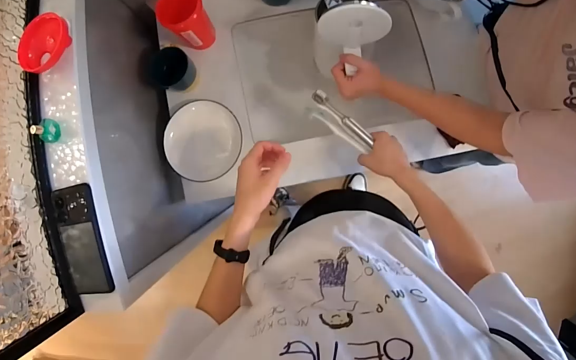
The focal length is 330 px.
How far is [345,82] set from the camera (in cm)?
58.8

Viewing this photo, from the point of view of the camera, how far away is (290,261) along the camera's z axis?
1.494ft

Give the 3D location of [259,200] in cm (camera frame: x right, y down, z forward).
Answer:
(-4.1, 3.0, 47.5)

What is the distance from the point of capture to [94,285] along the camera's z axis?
397 millimetres

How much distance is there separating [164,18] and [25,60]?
10.68 inches

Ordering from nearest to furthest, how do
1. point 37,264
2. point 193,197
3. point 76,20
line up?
point 37,264
point 76,20
point 193,197

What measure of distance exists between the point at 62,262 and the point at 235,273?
0.893 feet

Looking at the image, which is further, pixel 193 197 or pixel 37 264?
pixel 193 197

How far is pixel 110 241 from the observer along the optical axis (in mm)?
418

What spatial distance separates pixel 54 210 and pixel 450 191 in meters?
2.041

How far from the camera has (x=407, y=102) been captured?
0.584 m

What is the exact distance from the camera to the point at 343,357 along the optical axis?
242 millimetres

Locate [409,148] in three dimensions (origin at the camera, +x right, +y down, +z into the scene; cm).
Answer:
(26.7, -6.9, 67.5)

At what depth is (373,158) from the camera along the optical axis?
59.5 centimetres

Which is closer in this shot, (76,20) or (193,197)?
(76,20)

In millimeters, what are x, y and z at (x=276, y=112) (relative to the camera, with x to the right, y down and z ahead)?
(-27, -172, 814)

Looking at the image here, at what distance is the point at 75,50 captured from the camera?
0.390m

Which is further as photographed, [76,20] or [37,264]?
[76,20]

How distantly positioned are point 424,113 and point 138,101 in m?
0.603

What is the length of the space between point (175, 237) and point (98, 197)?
33.7 centimetres

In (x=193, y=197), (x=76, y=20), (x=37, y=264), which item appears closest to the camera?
(x=37, y=264)

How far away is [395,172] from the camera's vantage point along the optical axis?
547 mm

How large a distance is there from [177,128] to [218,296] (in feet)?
1.295
